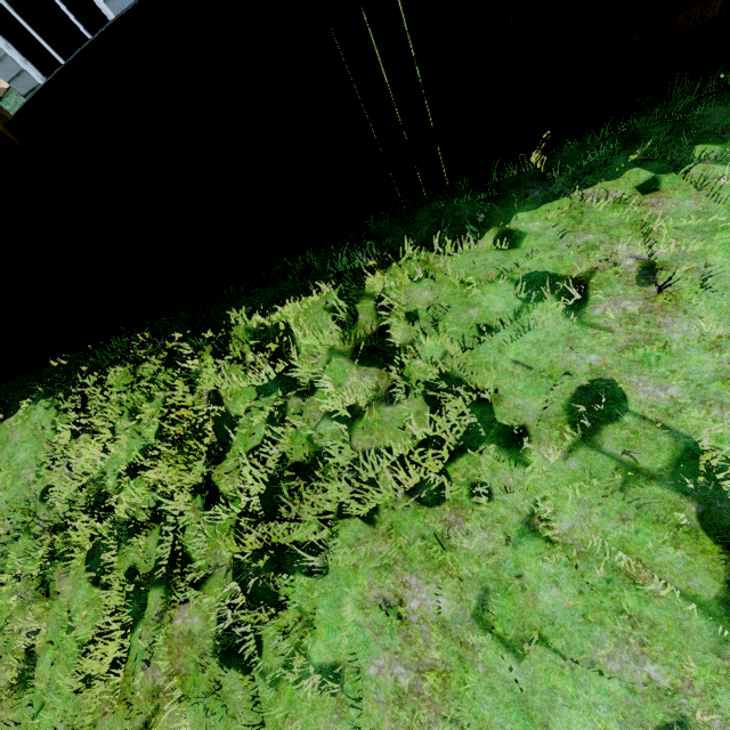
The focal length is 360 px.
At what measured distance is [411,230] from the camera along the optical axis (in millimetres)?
3336

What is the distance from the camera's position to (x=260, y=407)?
10.4 feet

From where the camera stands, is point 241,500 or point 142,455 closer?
point 241,500

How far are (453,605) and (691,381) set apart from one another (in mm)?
1798

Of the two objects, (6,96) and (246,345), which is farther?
(6,96)

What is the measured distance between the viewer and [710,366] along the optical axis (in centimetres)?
200

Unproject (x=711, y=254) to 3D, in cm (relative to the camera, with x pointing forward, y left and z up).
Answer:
(221, -210, 67)

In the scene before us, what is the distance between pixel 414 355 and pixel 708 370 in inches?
66.4

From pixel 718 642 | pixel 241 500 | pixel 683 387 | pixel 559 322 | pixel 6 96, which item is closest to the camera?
pixel 718 642

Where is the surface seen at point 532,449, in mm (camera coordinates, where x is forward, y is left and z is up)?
(2184, -1000, -508)

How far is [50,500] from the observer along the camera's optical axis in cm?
384

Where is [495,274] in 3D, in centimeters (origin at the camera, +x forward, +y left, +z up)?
(279, -100, 69)

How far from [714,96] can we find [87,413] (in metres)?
6.34

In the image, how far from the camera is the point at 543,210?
285cm

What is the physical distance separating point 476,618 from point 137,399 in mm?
3783

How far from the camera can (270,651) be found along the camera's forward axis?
7.58 feet

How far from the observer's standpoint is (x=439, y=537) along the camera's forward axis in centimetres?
219

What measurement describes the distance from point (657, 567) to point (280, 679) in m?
2.19

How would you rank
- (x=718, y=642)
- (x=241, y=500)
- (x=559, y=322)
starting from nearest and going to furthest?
(x=718, y=642), (x=559, y=322), (x=241, y=500)

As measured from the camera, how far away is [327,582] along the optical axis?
92.4 inches

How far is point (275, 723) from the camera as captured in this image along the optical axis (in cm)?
213

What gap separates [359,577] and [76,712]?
2.29 meters

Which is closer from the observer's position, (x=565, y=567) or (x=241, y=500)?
(x=565, y=567)
